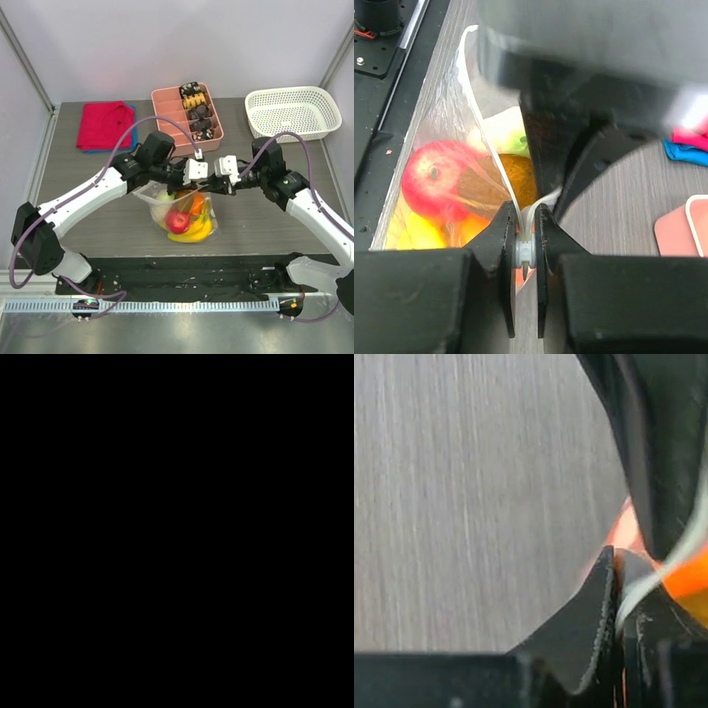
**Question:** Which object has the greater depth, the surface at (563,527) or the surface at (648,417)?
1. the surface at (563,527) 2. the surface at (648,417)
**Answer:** 1

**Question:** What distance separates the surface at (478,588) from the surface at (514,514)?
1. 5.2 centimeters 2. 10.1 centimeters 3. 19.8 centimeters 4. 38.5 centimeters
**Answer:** 1

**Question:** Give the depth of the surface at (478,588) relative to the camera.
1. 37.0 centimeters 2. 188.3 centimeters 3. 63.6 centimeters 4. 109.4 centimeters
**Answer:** 1

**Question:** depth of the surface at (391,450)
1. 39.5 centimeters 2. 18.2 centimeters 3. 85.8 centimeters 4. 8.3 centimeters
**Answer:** 1

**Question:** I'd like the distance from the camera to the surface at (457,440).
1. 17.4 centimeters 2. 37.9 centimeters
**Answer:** 2

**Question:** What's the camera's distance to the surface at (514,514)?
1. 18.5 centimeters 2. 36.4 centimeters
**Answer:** 2

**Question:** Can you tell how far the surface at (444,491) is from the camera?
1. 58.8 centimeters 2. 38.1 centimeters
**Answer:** 2

